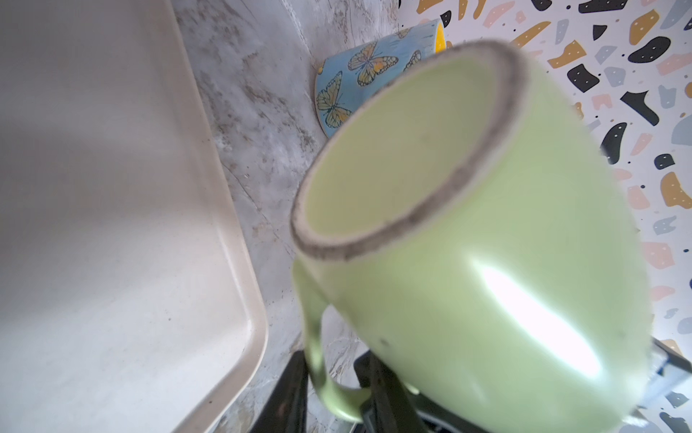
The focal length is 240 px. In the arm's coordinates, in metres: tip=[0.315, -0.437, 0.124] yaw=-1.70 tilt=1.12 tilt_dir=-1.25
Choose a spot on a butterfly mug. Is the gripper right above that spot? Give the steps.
Butterfly mug: at (354, 73)
Going straight down, the gripper lands at: (189, 311)
Offset right in the image: about 0.116 m
Offset up in the image: about 0.164 m
Image right, in the arm's axes = (cos(yaw), sin(yaw)) = (cos(-1.70), sin(-1.70)) = (-0.129, -0.992)
Image up, in the arm's axes = (-sin(yaw), cos(yaw)) = (0.992, -0.129)
Move = offset right * image right + offset up * image up = 0.116 * (-0.129, -0.992) + 0.164 * (0.992, -0.129) = (0.148, -0.136) m
Goal = tip + move = (0.315, -0.437) + (0.148, -0.136) = (0.463, -0.573) m
Distance to move = sqrt(0.148^2 + (-0.136)^2) = 0.201 m
Lined up (within 0.02 m)? 0.201 >= 0.02, so no
